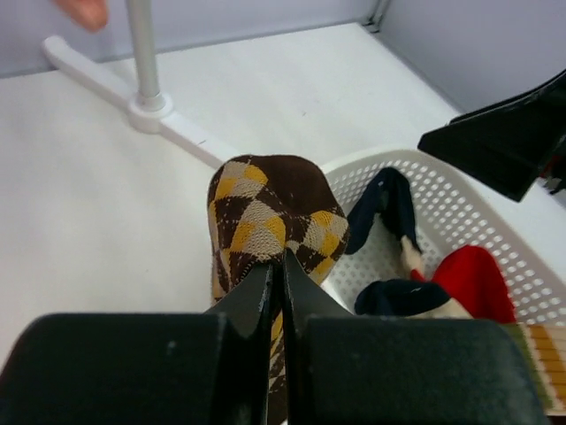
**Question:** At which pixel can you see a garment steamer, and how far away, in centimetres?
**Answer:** garment steamer not visible

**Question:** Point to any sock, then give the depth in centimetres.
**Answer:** (269, 212), 13.4 cm

